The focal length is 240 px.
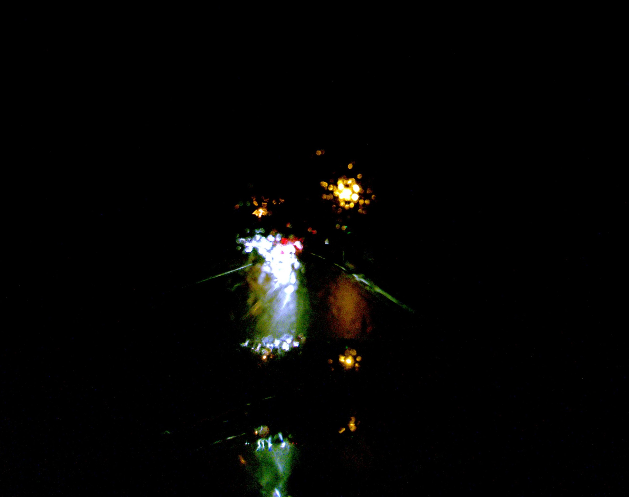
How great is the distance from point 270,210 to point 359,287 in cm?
1972

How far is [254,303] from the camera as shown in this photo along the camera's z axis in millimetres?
6541

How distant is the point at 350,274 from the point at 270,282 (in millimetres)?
4938

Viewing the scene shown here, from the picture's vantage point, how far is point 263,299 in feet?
23.0

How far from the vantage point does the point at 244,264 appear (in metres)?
19.4

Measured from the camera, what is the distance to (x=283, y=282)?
32.8 ft

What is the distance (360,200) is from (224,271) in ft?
86.7

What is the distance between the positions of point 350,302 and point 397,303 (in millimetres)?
1308

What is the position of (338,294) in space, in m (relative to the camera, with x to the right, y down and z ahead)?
(0.61, 1.50, 7.47)

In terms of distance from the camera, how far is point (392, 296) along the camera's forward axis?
6979mm

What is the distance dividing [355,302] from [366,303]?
1.02 ft

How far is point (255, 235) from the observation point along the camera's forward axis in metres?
26.2

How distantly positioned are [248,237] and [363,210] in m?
18.2

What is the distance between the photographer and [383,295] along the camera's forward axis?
736 cm

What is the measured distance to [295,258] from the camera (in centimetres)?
2872

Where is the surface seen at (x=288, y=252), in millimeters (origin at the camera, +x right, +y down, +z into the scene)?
(-3617, 588, 28457)

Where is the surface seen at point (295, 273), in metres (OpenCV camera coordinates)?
(-1.36, 1.51, 13.88)

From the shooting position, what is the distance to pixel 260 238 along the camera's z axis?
2629cm
